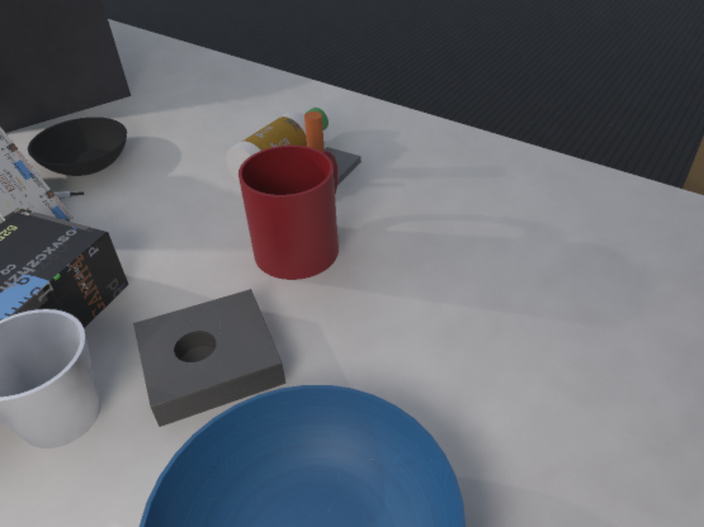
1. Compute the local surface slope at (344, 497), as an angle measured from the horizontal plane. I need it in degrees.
3
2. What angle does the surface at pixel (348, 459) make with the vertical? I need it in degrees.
56
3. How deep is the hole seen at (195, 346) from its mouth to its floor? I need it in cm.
1.9
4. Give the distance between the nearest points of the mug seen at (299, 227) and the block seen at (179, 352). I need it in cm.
4.4
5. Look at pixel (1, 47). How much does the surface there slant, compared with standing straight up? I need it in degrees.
0
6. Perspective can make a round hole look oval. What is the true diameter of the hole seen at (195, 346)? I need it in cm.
3.3
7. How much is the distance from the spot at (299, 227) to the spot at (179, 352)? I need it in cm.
14.7
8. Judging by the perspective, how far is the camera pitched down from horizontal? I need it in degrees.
41
